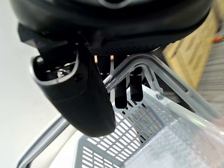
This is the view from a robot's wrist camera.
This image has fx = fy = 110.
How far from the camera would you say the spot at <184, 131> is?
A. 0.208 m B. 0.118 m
A
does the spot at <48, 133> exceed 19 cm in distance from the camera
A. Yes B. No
B
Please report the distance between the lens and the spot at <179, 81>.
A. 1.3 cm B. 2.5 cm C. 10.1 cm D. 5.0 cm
C
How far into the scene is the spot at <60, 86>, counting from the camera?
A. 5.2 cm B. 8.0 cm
A
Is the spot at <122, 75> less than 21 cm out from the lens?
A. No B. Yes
B
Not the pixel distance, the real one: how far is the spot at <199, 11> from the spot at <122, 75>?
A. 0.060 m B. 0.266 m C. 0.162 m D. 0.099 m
A
